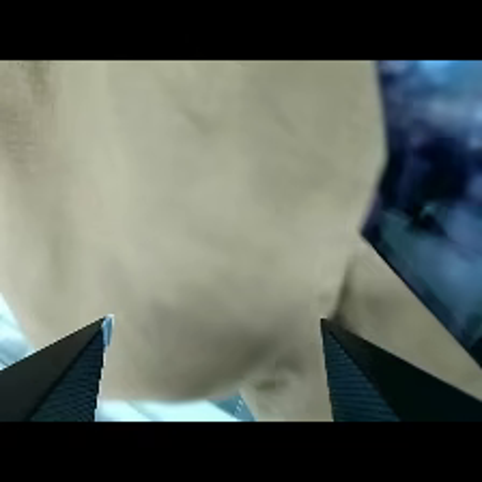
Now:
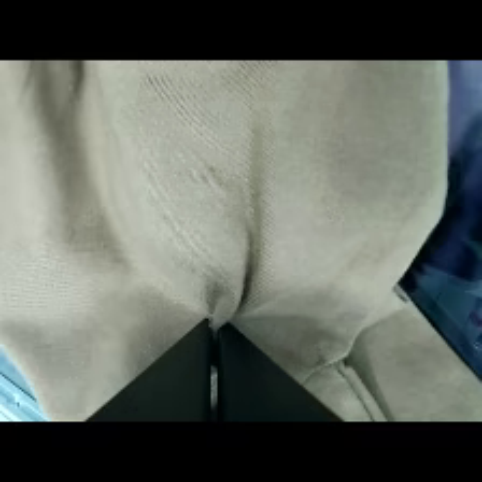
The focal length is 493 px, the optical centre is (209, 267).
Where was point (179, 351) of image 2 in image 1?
on the gripper
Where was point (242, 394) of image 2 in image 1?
on the gripper
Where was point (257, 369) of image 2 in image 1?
on the gripper
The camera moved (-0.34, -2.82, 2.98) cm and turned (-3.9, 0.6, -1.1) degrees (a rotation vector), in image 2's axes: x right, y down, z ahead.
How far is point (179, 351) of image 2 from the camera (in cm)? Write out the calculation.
Same point in image 1: it moves with the camera, so can't triangulate
Depth ≈ 16.4 cm
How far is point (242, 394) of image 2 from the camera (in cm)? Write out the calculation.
Same point in image 1: it moves with the camera, so can't triangulate
Depth ≈ 13.6 cm
